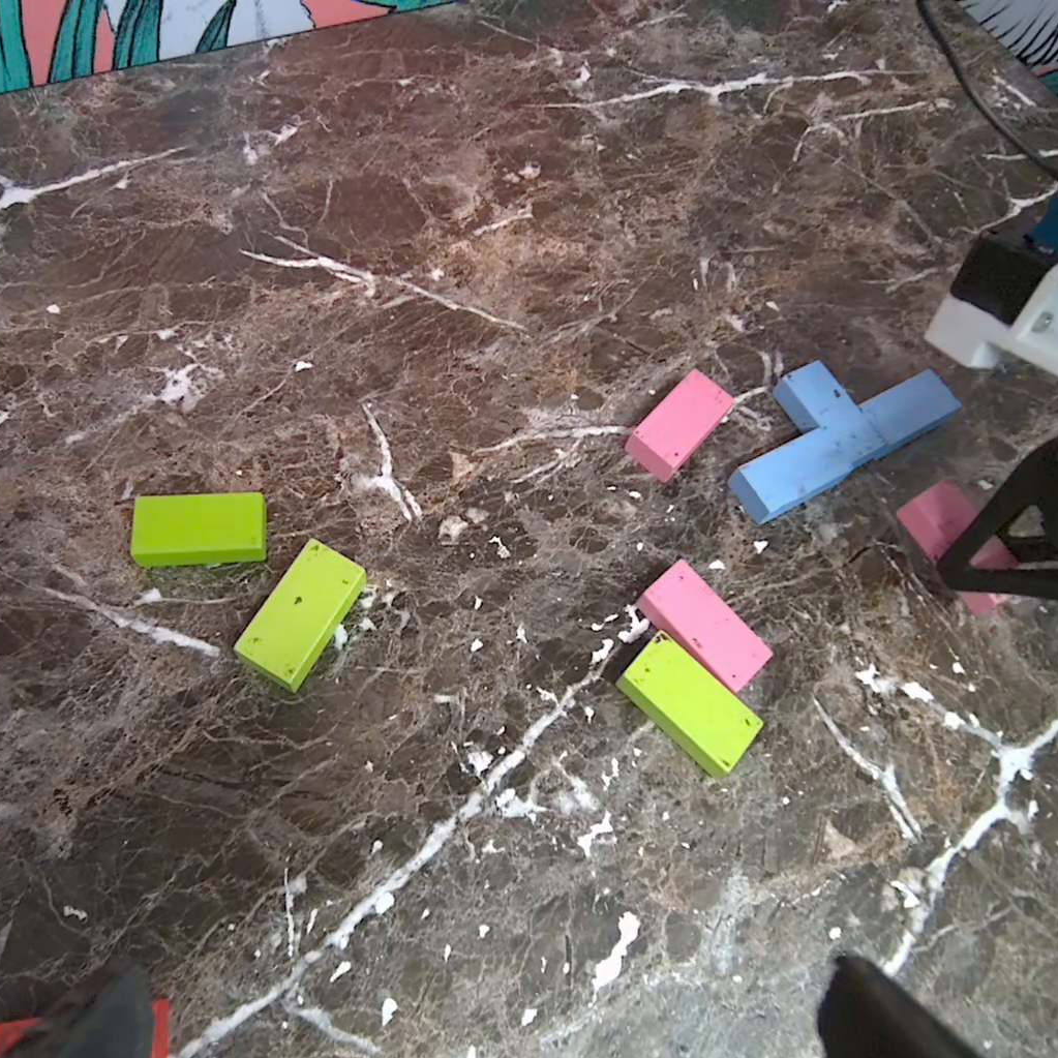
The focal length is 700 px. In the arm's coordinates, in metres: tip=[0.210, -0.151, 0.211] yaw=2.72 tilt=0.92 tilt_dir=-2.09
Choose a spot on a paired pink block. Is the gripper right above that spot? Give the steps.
Paired pink block: pixel (696, 402)
Going straight down, the gripper lands at: (420, 970)
Offset right in the picture ~ 0.142 m
Offset up in the picture ~ 0.261 m
Picture right, in the arm's axes = (cos(yaw), sin(yaw)) = (cos(2.72), sin(2.72)) = (-0.912, 0.409)
Picture up, in the arm's axes = (-sin(yaw), cos(yaw)) = (-0.409, -0.912)
Move = offset right * picture right + offset up * picture up = 0.142 * (-0.912, 0.409) + 0.261 * (-0.409, -0.912) = (-0.236, -0.180) m
Goal = tip + move = (0.210, -0.151) + (-0.236, -0.180) = (-0.026, -0.331) m
Distance to move = sqrt((-0.236)**2 + (-0.180)**2) = 0.297 m
Lined up (within 0.02 m)? 0.297 >= 0.02, so no
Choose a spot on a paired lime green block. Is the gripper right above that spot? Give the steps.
Paired lime green block: pixel (682, 695)
Going straight down, the gripper lands at: (420, 970)
Offset right in the picture ~ 0.114 m
Offset up in the picture ~ 0.104 m
Picture right, in the arm's axes = (cos(yaw), sin(yaw)) = (cos(2.72), sin(2.72)) = (-0.912, 0.409)
Picture up, in the arm's axes = (-sin(yaw), cos(yaw)) = (-0.409, -0.912)
Move = offset right * picture right + offset up * picture up = 0.114 * (-0.912, 0.409) + 0.104 * (-0.409, -0.912) = (-0.147, -0.048) m
Goal = tip + move = (0.210, -0.151) + (-0.147, -0.048) = (0.063, -0.199) m
Distance to move = sqrt((-0.147)**2 + (-0.048)**2) = 0.155 m
Lined up (within 0.02 m)? 0.155 >= 0.02, so no
